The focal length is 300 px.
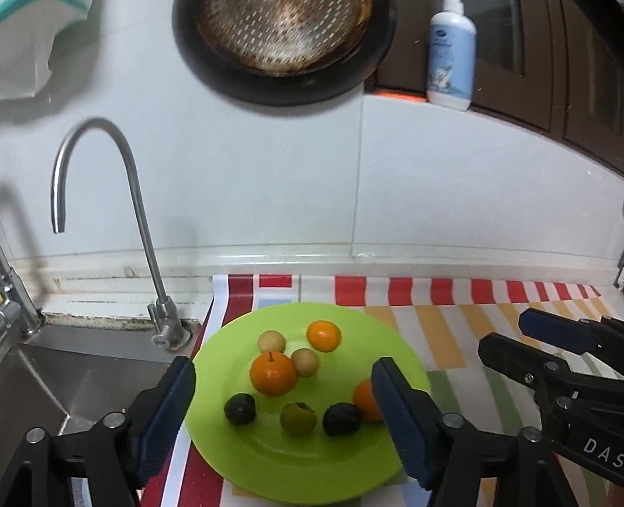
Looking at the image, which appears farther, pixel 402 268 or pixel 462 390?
pixel 402 268

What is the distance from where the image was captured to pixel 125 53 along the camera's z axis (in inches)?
9.28

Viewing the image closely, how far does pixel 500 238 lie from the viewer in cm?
39.2

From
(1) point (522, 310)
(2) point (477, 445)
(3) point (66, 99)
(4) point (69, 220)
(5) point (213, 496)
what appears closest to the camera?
(2) point (477, 445)

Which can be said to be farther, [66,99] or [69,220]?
[69,220]

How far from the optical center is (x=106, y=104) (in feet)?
0.86

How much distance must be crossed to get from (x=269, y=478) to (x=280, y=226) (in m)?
0.28

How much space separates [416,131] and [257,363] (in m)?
0.30

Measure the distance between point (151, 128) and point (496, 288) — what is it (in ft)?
1.70

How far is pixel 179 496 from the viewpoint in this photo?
15.1cm

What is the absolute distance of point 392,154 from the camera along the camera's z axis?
329 millimetres

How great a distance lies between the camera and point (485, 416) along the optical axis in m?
0.22

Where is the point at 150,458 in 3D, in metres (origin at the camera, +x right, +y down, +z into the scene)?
(-0.043, 0.055, 0.059)

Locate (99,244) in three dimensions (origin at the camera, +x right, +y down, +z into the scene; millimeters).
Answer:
(-304, -21, 352)

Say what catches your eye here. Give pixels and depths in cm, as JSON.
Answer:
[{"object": "green plate", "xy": [335, 478], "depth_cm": 16.9}]

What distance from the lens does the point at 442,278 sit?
0.40 m

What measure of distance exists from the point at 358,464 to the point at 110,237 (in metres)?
0.41

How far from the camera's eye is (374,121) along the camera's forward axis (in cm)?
30.8
